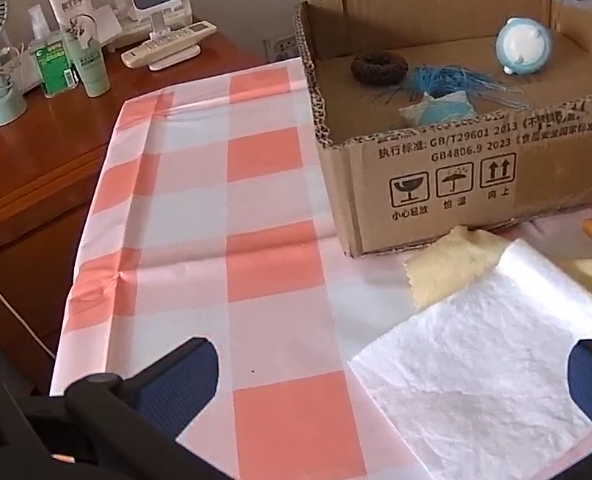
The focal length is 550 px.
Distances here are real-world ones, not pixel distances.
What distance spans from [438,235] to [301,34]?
187mm

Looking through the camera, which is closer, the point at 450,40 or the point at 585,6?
the point at 585,6

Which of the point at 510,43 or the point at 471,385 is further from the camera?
the point at 510,43

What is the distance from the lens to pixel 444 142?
256mm

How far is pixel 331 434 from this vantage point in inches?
9.24

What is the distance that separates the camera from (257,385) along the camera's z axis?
0.261 meters

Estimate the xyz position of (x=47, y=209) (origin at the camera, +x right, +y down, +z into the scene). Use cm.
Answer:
(-28.5, -3.1, 57.6)

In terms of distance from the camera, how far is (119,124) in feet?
1.615

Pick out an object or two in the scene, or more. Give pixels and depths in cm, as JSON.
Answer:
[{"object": "white cloth", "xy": [484, 374], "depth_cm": 23.3}, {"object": "cardboard box", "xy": [516, 155], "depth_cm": 26.6}, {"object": "checked tablecloth", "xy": [194, 198], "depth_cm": 37.8}]

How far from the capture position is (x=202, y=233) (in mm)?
348

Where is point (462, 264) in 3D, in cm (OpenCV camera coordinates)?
(8.5, 1.3, 27.2)

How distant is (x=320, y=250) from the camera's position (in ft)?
1.050

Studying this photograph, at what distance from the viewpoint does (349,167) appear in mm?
262

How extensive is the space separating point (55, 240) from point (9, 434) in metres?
0.583

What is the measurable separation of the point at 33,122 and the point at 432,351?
628mm

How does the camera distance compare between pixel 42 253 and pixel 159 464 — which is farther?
pixel 42 253

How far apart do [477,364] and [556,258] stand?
86 mm

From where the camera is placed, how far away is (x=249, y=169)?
1.286ft
